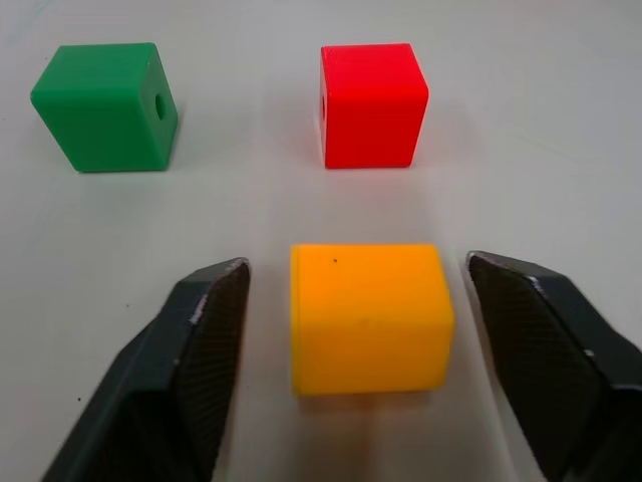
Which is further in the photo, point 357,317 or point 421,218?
point 421,218

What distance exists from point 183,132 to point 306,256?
0.297 feet

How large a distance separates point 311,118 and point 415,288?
0.10 meters

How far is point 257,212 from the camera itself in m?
0.12

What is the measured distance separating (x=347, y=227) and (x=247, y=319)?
42 millimetres

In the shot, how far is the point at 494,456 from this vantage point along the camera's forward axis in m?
0.08

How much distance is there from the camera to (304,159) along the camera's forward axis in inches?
5.53

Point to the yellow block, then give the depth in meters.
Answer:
(368, 316), 0.076 meters

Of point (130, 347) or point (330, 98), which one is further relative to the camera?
point (330, 98)

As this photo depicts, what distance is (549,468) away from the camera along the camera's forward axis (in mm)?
70

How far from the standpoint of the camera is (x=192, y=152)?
0.464 ft

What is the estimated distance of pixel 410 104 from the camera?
0.12 m

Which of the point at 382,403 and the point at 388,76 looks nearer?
the point at 382,403

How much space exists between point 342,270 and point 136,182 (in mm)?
87

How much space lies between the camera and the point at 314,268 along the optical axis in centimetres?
8.3

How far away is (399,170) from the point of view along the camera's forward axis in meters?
0.14

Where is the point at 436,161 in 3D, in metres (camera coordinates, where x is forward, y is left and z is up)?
(0.142, -0.042, 0.028)

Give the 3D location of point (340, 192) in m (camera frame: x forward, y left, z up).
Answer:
(0.131, -0.006, 0.015)
